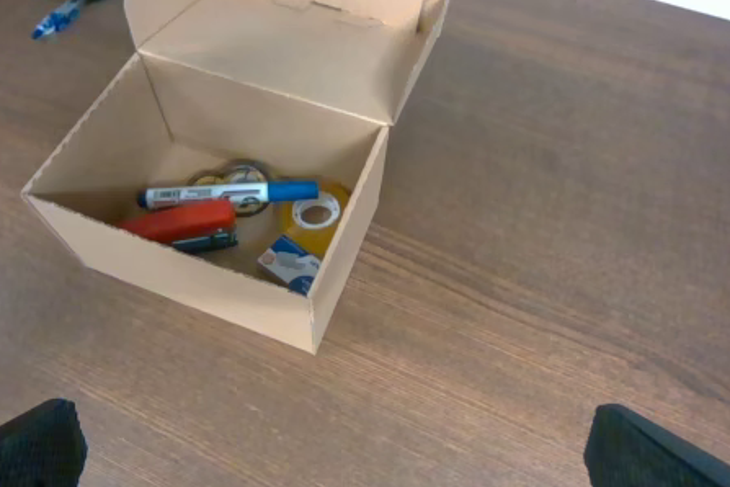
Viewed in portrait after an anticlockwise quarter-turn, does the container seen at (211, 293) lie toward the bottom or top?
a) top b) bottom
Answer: b) bottom
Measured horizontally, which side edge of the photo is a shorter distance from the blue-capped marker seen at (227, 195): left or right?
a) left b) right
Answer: a) left
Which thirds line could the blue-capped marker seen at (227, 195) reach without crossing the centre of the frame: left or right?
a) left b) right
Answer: a) left
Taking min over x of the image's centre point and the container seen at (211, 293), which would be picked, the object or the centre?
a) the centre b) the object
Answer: b) the object
